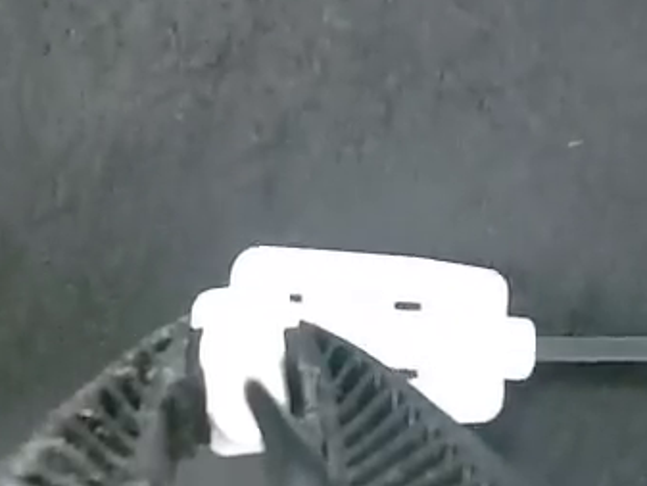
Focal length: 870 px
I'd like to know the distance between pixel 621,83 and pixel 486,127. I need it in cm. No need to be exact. 3 cm
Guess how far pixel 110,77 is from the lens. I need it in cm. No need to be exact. 17 cm
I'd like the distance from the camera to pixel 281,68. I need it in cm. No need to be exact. 18 cm
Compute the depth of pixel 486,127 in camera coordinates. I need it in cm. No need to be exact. 18 cm
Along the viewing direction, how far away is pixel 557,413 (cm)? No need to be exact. 17 cm
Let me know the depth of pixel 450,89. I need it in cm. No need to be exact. 18 cm
